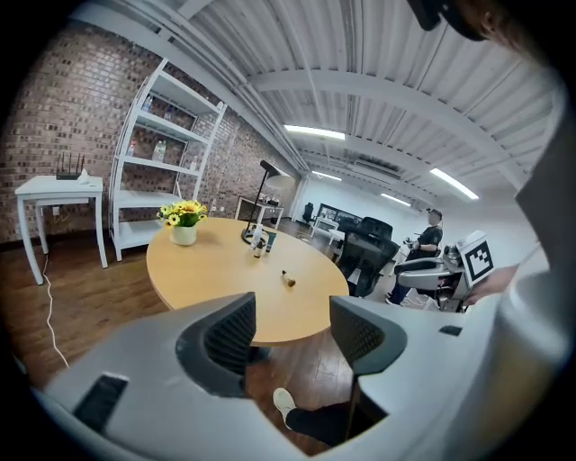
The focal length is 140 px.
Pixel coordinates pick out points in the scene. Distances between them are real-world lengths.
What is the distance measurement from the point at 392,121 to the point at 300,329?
3.212 m

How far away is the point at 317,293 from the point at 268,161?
408.0 centimetres

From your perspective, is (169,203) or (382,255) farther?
(169,203)

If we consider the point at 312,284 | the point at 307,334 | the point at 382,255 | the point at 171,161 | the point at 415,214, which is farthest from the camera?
the point at 415,214

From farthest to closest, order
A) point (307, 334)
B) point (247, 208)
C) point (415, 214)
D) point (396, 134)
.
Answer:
point (415, 214), point (247, 208), point (396, 134), point (307, 334)

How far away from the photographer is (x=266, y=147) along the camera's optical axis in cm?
347.8

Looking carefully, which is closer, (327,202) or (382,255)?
(382,255)

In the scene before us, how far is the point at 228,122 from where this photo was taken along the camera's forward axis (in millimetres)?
2096

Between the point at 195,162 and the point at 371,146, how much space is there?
351.2 centimetres

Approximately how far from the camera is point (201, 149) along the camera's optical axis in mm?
1893

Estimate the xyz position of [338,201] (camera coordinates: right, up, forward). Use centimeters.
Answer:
(189.3, 99.3, 519.0)

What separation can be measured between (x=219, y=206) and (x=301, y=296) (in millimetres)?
2915

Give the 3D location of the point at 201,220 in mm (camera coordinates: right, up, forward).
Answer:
(-370, 25, 499)

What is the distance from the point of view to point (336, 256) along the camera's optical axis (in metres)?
1.633

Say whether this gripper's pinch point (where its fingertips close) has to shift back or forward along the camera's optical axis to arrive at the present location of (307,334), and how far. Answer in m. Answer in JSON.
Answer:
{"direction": "forward", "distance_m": 0.194}

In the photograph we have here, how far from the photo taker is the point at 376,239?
1.127 meters

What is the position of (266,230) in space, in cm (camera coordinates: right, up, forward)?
(-20.6, -3.3, 113.4)

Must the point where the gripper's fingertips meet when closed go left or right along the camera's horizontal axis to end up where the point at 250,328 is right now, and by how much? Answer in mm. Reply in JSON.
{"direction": "left", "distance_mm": 42}

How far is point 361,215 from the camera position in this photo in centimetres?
495.0

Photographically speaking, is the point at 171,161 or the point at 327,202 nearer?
the point at 171,161

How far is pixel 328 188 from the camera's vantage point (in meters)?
5.283

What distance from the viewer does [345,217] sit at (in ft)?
16.800

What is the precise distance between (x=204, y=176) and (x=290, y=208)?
4365 millimetres

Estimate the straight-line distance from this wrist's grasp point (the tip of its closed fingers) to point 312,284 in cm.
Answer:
50.5

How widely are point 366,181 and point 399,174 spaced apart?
1570 millimetres

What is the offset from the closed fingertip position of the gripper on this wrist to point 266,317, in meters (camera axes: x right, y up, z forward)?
(-0.074, -0.194, 0.214)

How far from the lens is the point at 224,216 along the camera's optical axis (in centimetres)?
303.2
